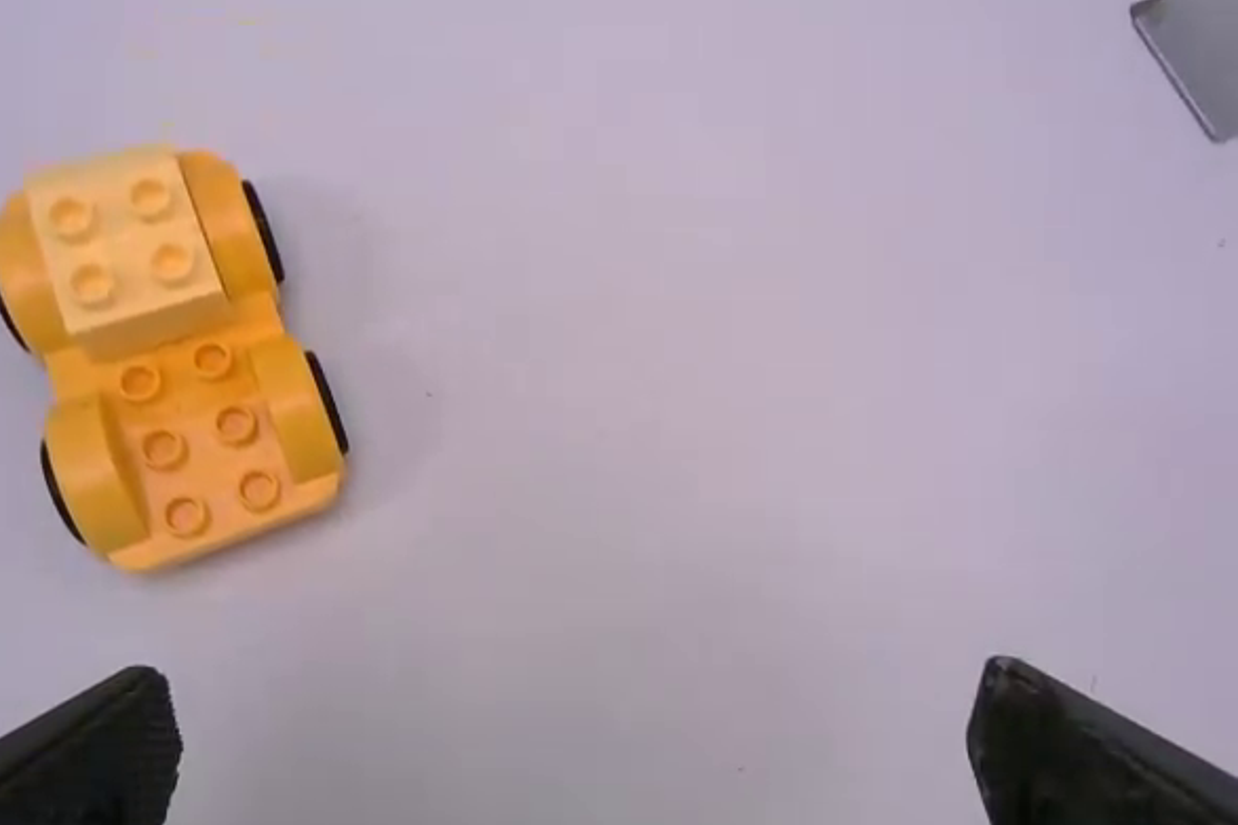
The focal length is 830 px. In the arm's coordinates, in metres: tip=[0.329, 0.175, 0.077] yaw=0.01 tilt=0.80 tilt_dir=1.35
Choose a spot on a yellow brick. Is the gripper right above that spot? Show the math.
Yellow brick: pixel (114, 222)
Spot straight below the gripper: (468, 693)
Error right in the picture ≈ -0.082 m
Error up in the picture ≈ 0.096 m
Picture right, in the arm's axes = (cos(yaw), sin(yaw)) = (cos(0.01), sin(0.01)) = (1.000, 0.010)
Picture up, in the arm's axes = (-sin(yaw), cos(yaw)) = (-0.010, 1.000)
Move = error right * picture right + error up * picture up = -0.082 * (1.000, 0.010) + 0.096 * (-0.010, 1.000) = (-0.083, 0.095) m
Target = tip + move = (0.329, 0.175) + (-0.083, 0.095) = (0.246, 0.270) m
Length of the move = sqrt((-0.083)^2 + 0.095^2) = 0.126 m
Lined up (within 0.02 m)? 0.126 >= 0.02, so no
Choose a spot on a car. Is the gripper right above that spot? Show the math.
Car: pixel (195, 437)
Spot straight below the gripper: (468, 693)
Error right in the picture ≈ -0.064 m
Error up in the picture ≈ 0.055 m
Picture right, in the arm's axes = (cos(yaw), sin(yaw)) = (cos(0.01), sin(0.01)) = (1.000, 0.010)
Picture up, in the arm's axes = (-sin(yaw), cos(yaw)) = (-0.010, 1.000)
Move = error right * picture right + error up * picture up = -0.064 * (1.000, 0.010) + 0.055 * (-0.010, 1.000) = (-0.065, 0.054) m
Target = tip + move = (0.329, 0.175) + (-0.065, 0.054) = (0.264, 0.229) m
Length of the move = sqrt((-0.065)^2 + 0.054^2) = 0.085 m
Lined up (within 0.02 m)? 0.085 >= 0.02, so no
